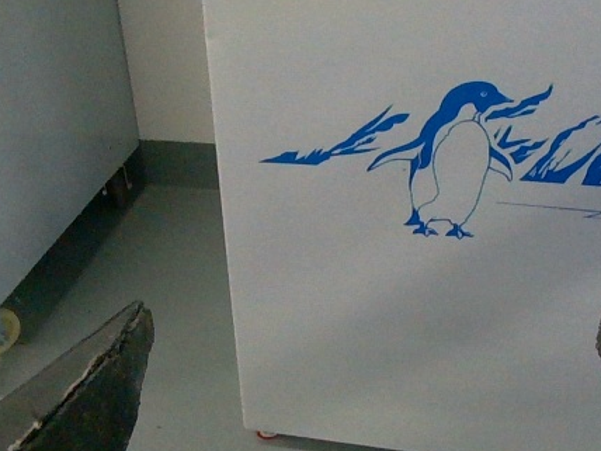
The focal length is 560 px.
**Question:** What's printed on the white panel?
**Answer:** It has a blue drawing of a penguin with jagged, icy-looking shapes around it.

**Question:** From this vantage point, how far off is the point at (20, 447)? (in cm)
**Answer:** Approximately 6.7 centimetres.

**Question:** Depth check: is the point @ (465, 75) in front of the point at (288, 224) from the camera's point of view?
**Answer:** Yep.

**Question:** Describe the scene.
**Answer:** A large white box-like unit with a blue penguin picture fills much of the view, with a grey unit on the left. Between them are a grey-green floor and a pale wall with a dark strip along its base. A dark, worn gripper finger pokes in at the lower left.

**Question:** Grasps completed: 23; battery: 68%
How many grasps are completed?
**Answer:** 23 grasps have been completed.

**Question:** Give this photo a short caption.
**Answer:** A white appliance-like box with a blue penguin on it stands on a grey floor.

